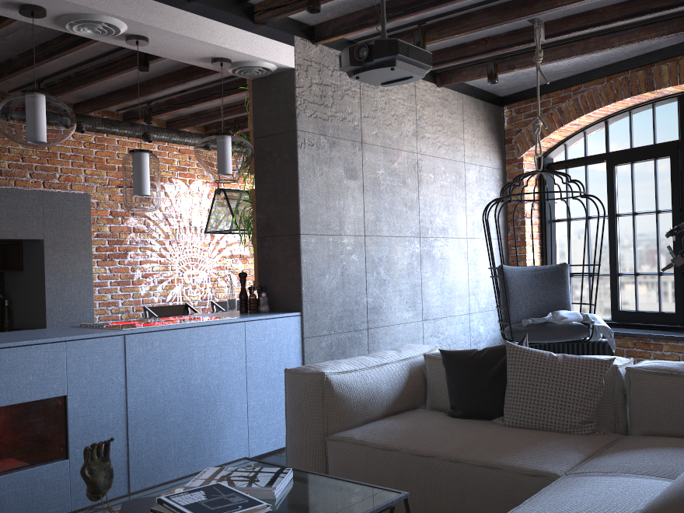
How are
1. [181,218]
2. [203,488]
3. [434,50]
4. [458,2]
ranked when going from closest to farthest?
[203,488] → [458,2] → [434,50] → [181,218]

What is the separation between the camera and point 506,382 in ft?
10.3

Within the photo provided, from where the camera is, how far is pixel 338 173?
4755 millimetres

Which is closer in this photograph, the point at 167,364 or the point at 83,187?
the point at 167,364

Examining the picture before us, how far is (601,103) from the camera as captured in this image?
574 centimetres

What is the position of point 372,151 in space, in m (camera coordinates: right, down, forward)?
(0.23, -0.77, 5.06)

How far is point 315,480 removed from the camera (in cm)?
232

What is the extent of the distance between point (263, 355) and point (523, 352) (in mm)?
1703

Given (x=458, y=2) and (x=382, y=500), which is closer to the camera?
(x=382, y=500)

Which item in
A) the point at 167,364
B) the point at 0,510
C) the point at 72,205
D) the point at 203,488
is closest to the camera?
the point at 203,488

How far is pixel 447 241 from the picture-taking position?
583 centimetres

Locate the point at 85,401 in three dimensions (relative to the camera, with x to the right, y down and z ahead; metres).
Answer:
(-1.22, 0.69, 3.28)

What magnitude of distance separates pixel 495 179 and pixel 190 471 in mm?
4082

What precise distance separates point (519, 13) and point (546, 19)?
1.59 ft

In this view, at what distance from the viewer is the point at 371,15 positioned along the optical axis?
427cm

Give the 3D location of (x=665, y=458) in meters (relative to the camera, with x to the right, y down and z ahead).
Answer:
(1.14, 0.71, 2.40)

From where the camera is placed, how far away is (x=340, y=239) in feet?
15.6

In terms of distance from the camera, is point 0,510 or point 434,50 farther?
point 434,50

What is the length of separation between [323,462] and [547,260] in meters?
4.10

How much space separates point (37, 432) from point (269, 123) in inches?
94.9

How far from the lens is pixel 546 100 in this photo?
6.28 m

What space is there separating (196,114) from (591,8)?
401cm

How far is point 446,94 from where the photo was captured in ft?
19.3
